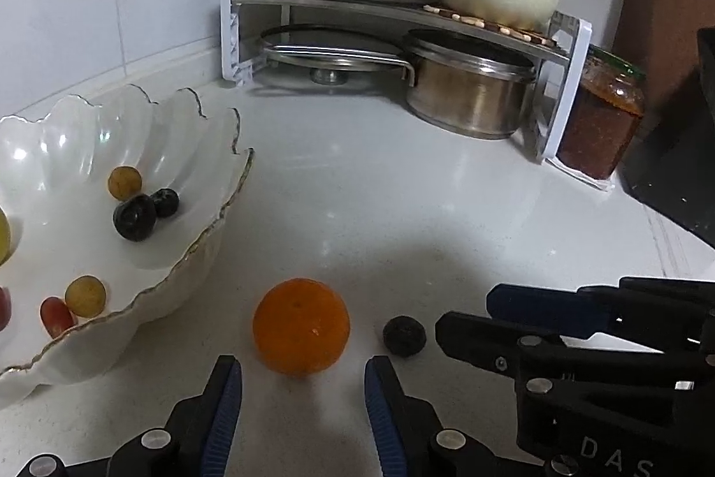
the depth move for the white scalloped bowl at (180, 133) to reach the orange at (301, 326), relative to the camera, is closer
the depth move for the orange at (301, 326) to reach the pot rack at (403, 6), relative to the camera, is farther
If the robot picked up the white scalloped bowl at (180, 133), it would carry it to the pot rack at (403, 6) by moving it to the right in the frame.
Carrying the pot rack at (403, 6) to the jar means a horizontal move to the right in the frame.
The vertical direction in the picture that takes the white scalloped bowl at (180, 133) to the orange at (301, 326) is down.
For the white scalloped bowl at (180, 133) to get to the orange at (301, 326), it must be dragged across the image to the right.
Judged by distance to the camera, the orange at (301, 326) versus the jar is closer.
